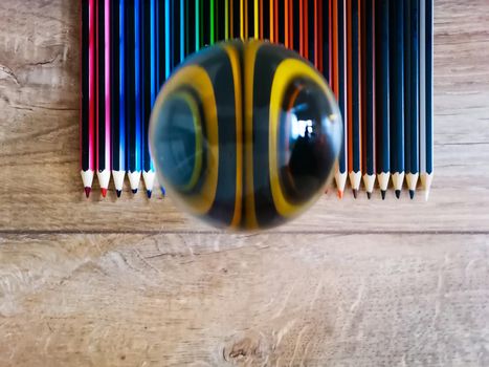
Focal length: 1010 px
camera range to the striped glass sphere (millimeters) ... 414
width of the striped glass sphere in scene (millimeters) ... 80
